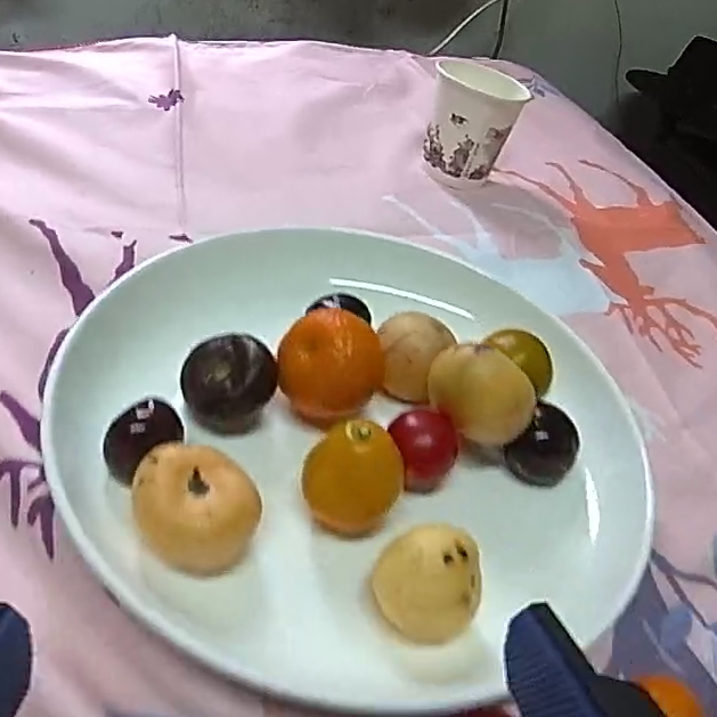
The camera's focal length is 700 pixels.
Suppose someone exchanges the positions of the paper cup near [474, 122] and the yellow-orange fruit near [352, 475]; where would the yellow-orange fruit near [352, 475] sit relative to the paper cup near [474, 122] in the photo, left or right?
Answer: Right
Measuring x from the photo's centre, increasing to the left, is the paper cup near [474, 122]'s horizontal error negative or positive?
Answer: Negative
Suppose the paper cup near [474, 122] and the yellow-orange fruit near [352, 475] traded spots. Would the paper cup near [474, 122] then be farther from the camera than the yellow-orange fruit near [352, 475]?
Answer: No
